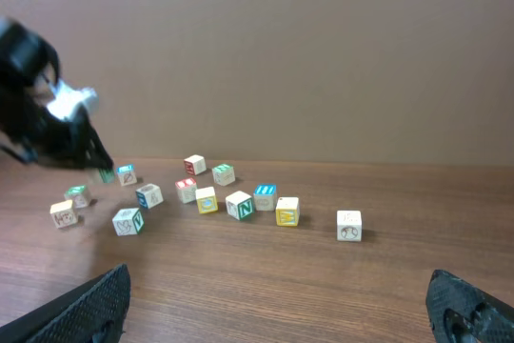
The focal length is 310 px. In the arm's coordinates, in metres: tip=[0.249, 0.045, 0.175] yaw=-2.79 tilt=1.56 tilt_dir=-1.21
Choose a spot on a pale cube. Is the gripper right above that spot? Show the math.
Pale cube: pixel (348, 217)
Where the gripper would land: below the image
Offset right in the image ~ 0.076 m
Offset up in the image ~ 0.265 m
Image right, in the arm's axes = (cos(yaw), sin(yaw)) = (cos(-2.79), sin(-2.79)) = (-0.939, -0.344)
Image up, in the arm's axes = (-sin(yaw), cos(yaw)) = (0.344, -0.939)
Move = offset right * image right + offset up * image up = 0.076 * (-0.939, -0.344) + 0.265 * (0.344, -0.939) = (0.020, -0.275) m
Target = tip + move = (0.249, 0.045) + (0.020, -0.275) = (0.269, -0.230) m
Distance to move = sqrt(0.020**2 + (-0.275)**2) = 0.276 m
Lined up (within 0.02 m)? 0.276 >= 0.02, so no
